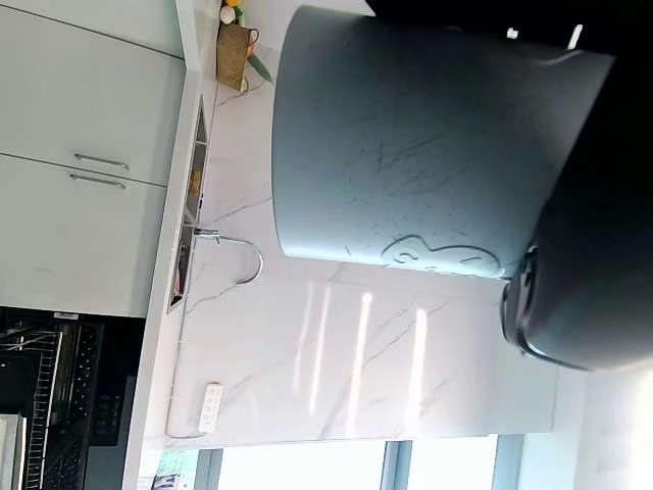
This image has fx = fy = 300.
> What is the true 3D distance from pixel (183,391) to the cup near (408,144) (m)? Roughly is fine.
1.32 m
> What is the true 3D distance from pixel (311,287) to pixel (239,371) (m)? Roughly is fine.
0.42 m
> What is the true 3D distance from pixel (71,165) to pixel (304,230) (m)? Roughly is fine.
1.03 m
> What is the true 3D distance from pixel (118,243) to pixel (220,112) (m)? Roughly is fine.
0.59 m
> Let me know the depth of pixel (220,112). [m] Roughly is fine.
1.11 m
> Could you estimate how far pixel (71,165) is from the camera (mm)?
787 mm
